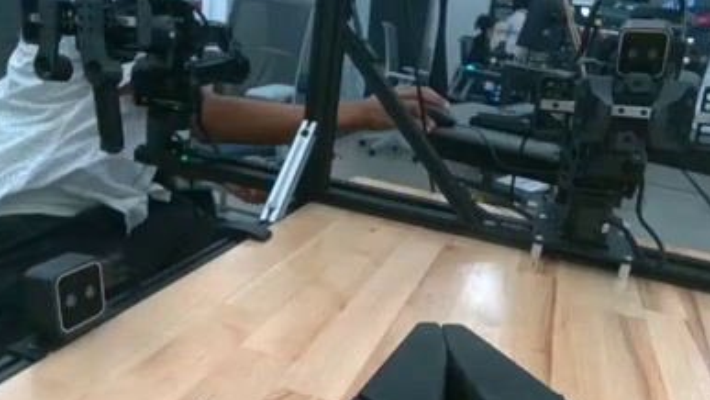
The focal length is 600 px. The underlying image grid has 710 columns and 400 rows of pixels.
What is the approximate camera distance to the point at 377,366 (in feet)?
1.468

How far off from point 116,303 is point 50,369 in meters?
0.092

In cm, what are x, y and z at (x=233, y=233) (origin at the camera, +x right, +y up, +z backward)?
(-13.4, -3.9, -67.8)

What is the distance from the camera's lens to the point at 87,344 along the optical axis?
1.422ft

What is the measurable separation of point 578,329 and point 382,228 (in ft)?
0.965

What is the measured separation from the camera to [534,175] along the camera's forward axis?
112.7cm

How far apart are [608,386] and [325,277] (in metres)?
0.281

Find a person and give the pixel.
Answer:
(68, 112)

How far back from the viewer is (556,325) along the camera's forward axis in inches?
21.65

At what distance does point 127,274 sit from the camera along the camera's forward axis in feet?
1.673

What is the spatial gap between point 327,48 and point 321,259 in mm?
295

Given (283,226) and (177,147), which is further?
(177,147)

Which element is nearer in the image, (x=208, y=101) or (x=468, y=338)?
(x=468, y=338)

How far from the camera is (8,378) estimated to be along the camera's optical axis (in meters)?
0.387

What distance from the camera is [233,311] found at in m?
0.507

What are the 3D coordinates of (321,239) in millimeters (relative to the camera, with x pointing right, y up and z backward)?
(-37, -47, -700)

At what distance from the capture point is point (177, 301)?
1.672 feet

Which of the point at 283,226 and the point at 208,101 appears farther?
the point at 208,101
